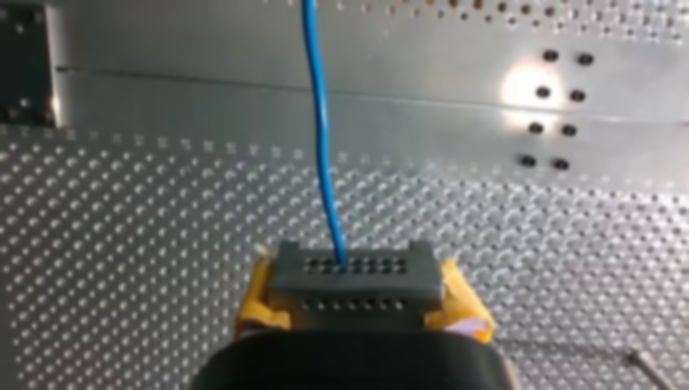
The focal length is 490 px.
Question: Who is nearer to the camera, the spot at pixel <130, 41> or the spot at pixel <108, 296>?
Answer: The spot at pixel <130, 41>.

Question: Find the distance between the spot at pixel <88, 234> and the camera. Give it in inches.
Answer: Roughly 18.2 in.

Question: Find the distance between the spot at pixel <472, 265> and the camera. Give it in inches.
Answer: Roughly 18.6 in.

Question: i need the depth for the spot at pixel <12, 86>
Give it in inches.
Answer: Roughly 16.3 in.

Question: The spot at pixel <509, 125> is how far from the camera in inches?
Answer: Roughly 17.0 in.

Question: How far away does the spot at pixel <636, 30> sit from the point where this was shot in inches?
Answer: Roughly 16.0 in.

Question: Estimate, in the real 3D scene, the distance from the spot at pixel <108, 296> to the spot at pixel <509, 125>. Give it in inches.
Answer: Roughly 16.2 in.

